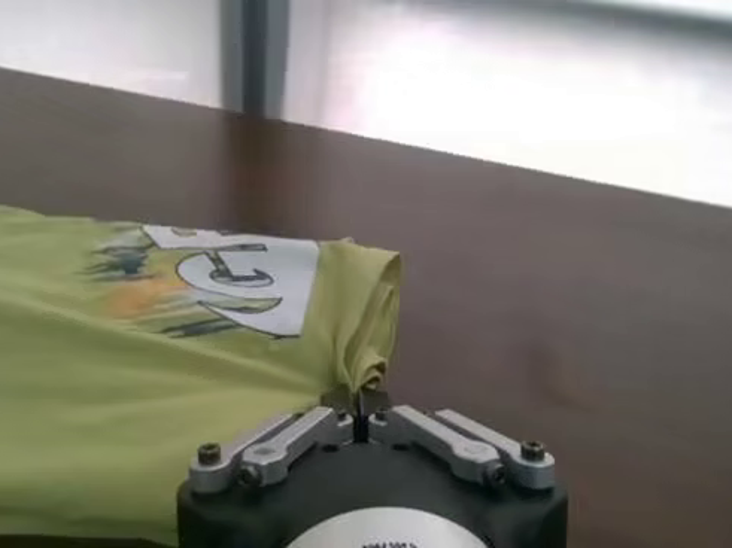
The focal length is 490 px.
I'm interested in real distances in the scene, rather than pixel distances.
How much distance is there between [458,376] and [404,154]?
31.5 centimetres

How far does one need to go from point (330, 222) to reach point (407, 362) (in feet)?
0.479

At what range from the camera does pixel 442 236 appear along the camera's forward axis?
1.285 feet

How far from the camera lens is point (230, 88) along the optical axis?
678 mm

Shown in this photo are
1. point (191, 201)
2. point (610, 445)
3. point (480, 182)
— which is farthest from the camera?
point (480, 182)

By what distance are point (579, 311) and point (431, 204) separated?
154 millimetres

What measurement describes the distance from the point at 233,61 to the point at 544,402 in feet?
1.974

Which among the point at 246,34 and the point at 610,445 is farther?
the point at 246,34

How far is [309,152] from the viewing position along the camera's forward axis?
47.6cm

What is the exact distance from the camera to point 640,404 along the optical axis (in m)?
0.279

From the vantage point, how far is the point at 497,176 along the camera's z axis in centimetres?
52.1

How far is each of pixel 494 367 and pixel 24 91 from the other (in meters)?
0.503

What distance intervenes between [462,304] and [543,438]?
0.332ft

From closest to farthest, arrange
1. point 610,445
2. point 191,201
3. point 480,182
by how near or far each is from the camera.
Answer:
point 610,445, point 191,201, point 480,182

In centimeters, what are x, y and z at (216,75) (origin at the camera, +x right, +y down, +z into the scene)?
(-20.7, -27.6, 67.0)

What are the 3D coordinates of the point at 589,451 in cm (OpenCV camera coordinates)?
(10.7, 8.6, 24.2)

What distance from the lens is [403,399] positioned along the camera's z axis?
256 mm

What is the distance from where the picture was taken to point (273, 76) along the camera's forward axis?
2.174 feet

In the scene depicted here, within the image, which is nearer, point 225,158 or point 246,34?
point 225,158

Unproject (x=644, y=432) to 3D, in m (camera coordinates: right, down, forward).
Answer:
(0.144, 0.082, 0.261)

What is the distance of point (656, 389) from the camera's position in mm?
293

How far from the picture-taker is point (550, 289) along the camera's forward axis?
0.358 m

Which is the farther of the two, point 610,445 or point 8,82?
point 8,82
